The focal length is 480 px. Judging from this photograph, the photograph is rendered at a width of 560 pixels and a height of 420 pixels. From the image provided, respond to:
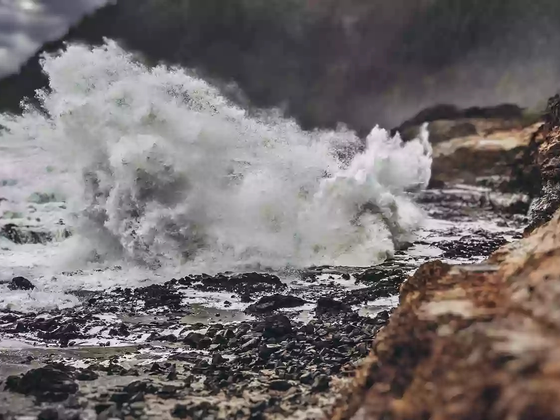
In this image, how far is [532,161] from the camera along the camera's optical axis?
11.1m

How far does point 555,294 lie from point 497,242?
7.38 meters

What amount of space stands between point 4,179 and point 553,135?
11246 mm

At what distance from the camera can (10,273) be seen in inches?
238

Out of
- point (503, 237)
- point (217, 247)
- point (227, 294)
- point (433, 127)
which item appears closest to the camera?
point (227, 294)

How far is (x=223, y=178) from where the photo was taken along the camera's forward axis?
7.67 metres

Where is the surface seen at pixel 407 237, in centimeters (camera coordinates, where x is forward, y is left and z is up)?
(890, -232, -50)

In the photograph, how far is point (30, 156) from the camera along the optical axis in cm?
1077

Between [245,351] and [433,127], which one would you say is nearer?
[245,351]

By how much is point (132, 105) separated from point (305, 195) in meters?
3.26

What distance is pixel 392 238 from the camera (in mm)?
8279

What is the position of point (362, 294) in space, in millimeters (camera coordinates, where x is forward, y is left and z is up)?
(5236, -882, -909)

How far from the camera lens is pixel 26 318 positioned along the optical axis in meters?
4.40

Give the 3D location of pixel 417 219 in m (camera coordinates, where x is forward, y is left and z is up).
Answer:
(10.78, -3.02, -0.20)

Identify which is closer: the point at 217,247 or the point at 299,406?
the point at 299,406

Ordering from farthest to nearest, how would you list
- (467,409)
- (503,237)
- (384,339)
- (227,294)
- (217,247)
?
(503,237) > (217,247) > (227,294) > (384,339) > (467,409)

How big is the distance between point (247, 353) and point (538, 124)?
45.6 ft

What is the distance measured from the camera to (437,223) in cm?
1148

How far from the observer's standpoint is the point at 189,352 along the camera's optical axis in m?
3.52

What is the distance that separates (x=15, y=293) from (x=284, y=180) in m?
4.58

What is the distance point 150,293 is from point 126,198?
221 centimetres

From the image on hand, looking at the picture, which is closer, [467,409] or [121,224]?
[467,409]

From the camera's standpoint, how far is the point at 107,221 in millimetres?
7055
